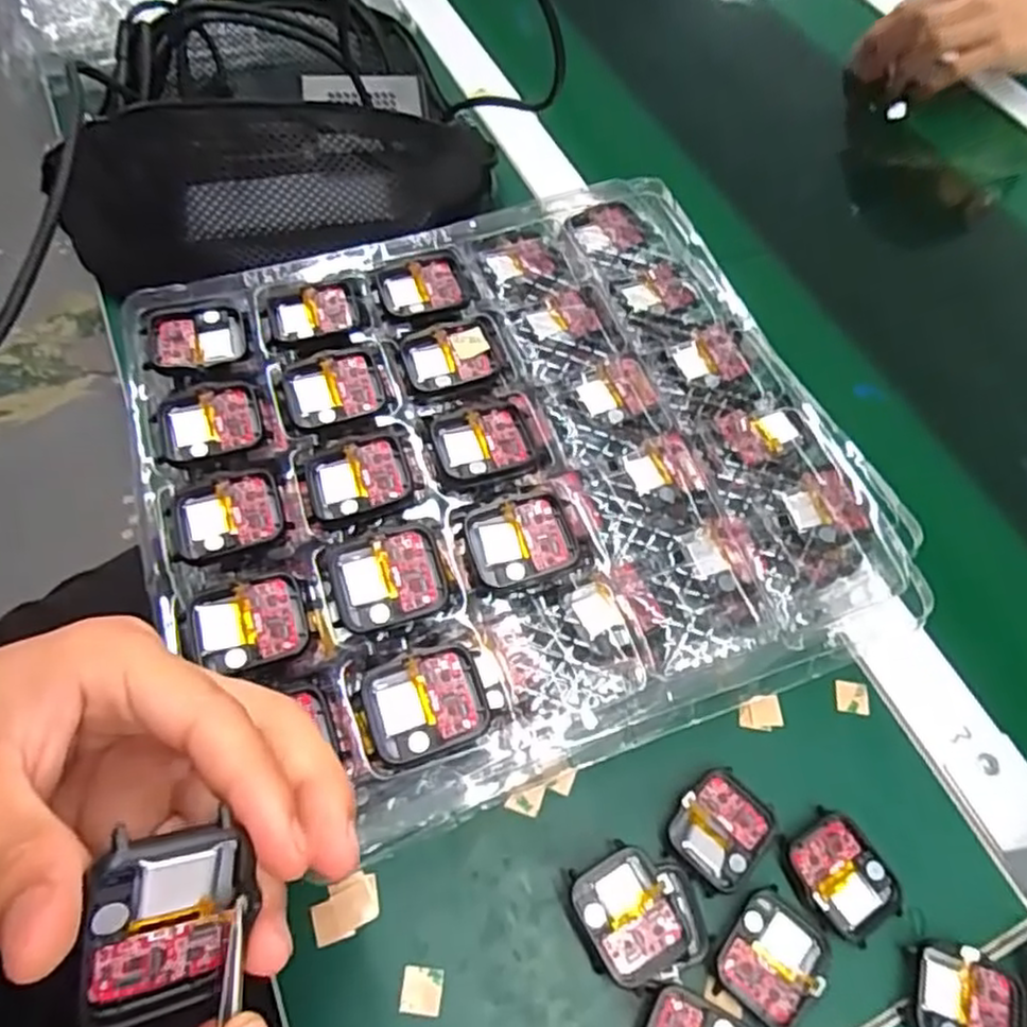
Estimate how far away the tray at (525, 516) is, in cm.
33.5
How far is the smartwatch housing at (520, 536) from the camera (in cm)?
30.7
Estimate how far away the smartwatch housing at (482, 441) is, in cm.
33.1
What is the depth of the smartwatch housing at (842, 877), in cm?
31.7
